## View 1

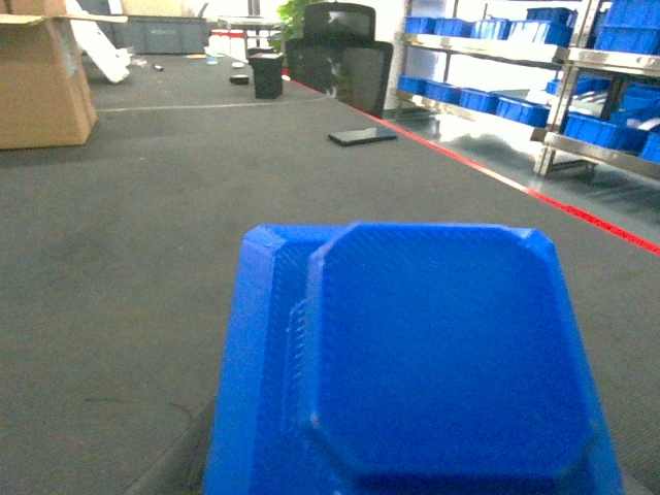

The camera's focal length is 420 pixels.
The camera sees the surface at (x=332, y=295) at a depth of 2.6 inches.
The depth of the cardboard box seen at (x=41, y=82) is 33.2 inches.
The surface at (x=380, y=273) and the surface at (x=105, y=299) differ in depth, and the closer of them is the surface at (x=380, y=273).
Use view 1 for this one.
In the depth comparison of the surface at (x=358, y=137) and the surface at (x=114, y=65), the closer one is the surface at (x=358, y=137).
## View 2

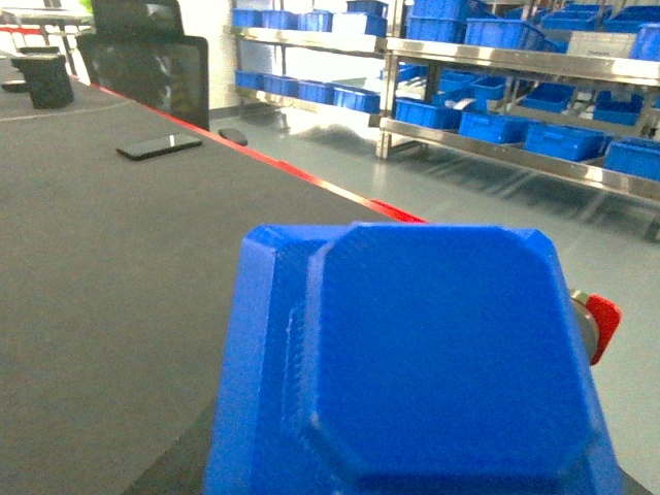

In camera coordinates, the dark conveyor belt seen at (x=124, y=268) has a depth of 20.0 inches.
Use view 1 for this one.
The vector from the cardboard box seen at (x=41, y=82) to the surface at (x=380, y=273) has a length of 41.4 inches.
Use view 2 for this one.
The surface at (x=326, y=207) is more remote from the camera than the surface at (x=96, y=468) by 16.1 inches.
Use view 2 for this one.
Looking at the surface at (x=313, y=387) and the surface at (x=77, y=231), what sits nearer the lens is the surface at (x=313, y=387).
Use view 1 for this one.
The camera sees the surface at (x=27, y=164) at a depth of 31.9 inches.
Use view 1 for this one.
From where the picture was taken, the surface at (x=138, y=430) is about 12.6 inches away.
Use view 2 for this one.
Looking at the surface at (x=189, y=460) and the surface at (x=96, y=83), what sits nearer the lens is the surface at (x=189, y=460).
